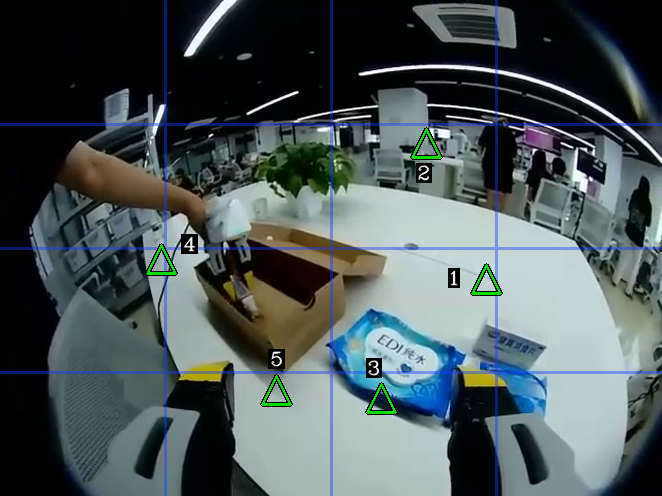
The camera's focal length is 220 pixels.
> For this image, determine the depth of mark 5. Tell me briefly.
I'd estimate 26 cm.
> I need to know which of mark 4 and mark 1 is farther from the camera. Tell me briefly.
That would be mark 4.
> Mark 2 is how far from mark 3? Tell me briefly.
Just about 599 cm.
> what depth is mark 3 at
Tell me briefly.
It's roughly 24 cm from the lens.
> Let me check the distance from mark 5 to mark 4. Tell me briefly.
I get 77 cm.
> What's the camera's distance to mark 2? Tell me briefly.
I'd say 472 cm.
